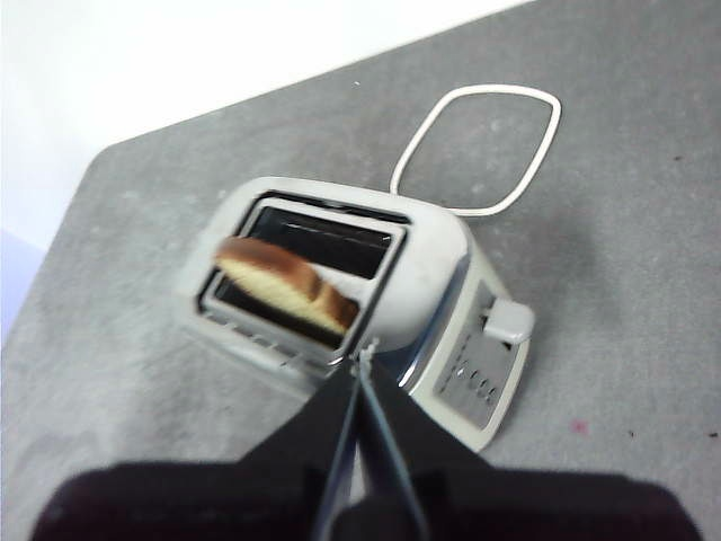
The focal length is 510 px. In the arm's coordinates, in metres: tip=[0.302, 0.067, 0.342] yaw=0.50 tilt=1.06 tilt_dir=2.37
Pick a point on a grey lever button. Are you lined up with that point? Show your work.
Grey lever button: at (509, 324)
Where the gripper would land, going straight down: (575, 538)
Error right in the image ≈ 0.005 m (measured in the arm's xy plane; from this camera angle, the point appears left of the landing spot)
Error up in the image ≈ 0.105 m
Image right, in the arm's axes = (cos(yaw), sin(yaw)) = (cos(0.50), sin(0.50)) = (0.878, 0.479)
Image up, in the arm's axes = (-sin(yaw), cos(yaw)) = (-0.479, 0.878)
Move = error right * image right + error up * image up = 0.005 * (0.878, 0.479) + 0.105 * (-0.479, 0.878) = (-0.046, 0.095) m
New position = tip + move = (0.302, 0.067) + (-0.046, 0.095) = (0.256, 0.162) m
Length of the move = sqrt((-0.046)^2 + 0.095^2) = 0.106 m
Lined up (within 0.02 m)? 0.106 >= 0.02, so no
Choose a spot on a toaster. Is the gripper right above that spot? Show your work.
Toaster: at (439, 320)
Where the gripper would land, going straight down: (575, 538)
Error right in the image ≈ -0.027 m
Error up in the image ≈ 0.096 m
Image right, in the arm's axes = (cos(yaw), sin(yaw)) = (cos(0.50), sin(0.50)) = (0.878, 0.479)
Image up, in the arm's axes = (-sin(yaw), cos(yaw)) = (-0.479, 0.878)
Move = error right * image right + error up * image up = -0.027 * (0.878, 0.479) + 0.096 * (-0.479, 0.878) = (-0.070, 0.071) m
New position = tip + move = (0.302, 0.067) + (-0.070, 0.071) = (0.232, 0.138) m
Length of the move = sqrt((-0.070)^2 + 0.071^2) = 0.100 m
Lined up (within 0.02 m)? 0.100 >= 0.02, so no
